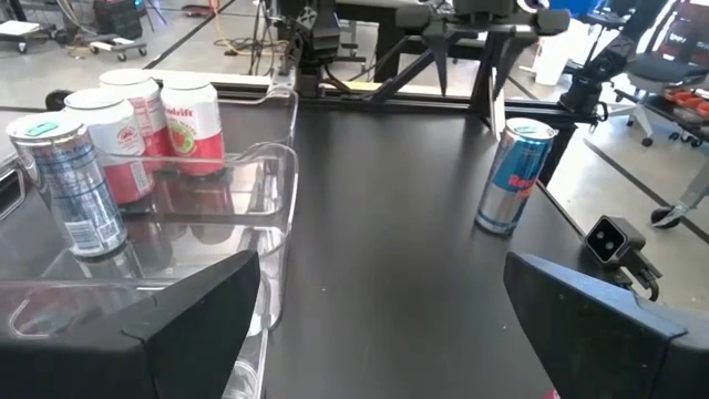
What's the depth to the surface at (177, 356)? 6.6 cm
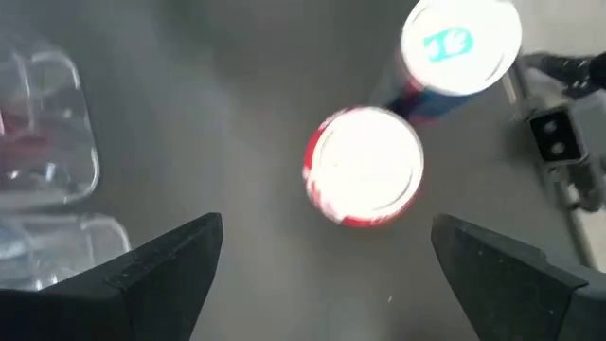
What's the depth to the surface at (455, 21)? 13.6 cm
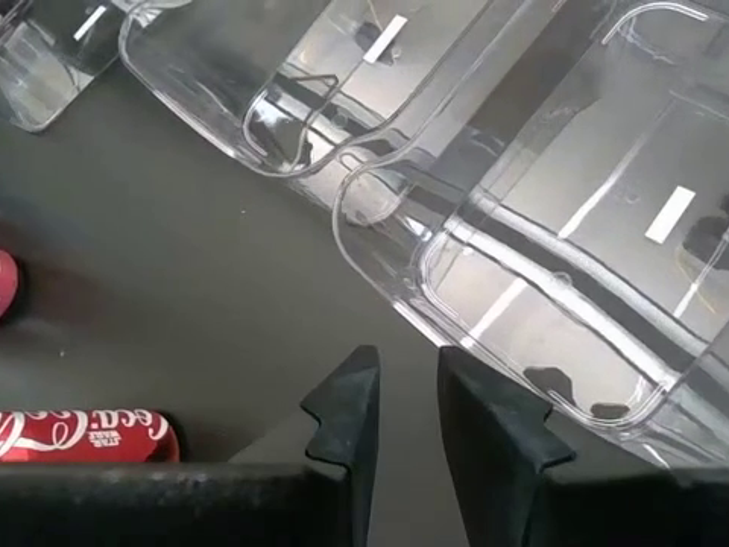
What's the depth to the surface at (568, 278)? 27.5 cm
